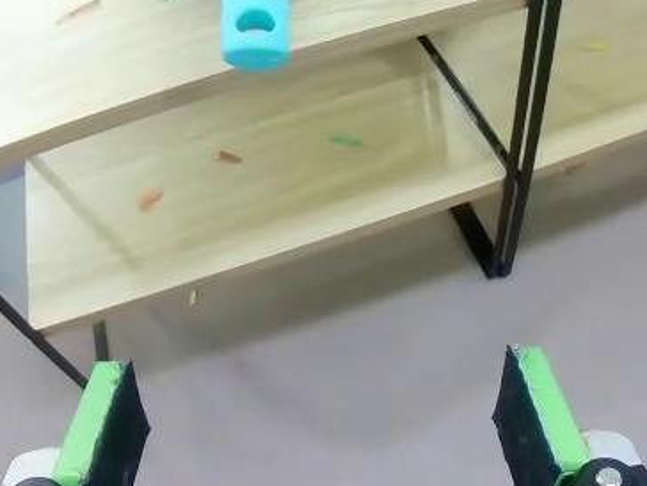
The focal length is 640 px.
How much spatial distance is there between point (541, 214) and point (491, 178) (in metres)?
0.193

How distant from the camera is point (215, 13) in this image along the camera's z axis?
0.370 m

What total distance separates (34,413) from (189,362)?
0.578 feet

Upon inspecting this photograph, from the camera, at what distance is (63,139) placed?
1.127 feet

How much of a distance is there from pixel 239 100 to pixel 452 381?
12.95 inches

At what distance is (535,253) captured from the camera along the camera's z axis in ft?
2.116

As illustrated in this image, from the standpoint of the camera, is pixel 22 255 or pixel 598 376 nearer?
pixel 598 376

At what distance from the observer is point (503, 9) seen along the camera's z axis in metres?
0.360

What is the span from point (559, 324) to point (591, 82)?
9.16 inches

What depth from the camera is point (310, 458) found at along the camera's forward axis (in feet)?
1.844

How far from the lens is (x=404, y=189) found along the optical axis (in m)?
0.509

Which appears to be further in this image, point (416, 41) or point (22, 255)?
point (22, 255)

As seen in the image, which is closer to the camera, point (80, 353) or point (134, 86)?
point (134, 86)

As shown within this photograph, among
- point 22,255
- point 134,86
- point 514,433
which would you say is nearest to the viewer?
point 514,433

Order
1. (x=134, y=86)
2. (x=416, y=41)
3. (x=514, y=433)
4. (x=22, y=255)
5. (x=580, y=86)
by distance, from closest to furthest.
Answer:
1. (x=514, y=433)
2. (x=134, y=86)
3. (x=580, y=86)
4. (x=416, y=41)
5. (x=22, y=255)

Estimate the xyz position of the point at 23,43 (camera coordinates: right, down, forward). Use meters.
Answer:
(-0.200, -0.130, 0.384)

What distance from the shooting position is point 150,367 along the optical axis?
2.057ft

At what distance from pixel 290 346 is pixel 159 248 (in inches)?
7.14

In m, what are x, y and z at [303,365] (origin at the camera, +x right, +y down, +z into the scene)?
(-0.019, 0.118, 0.612)

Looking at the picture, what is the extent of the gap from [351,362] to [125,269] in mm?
233

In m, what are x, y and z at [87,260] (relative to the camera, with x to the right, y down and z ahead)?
(-0.192, 0.016, 0.505)

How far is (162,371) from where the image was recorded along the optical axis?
62.4 centimetres

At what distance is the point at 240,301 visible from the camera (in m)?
0.656
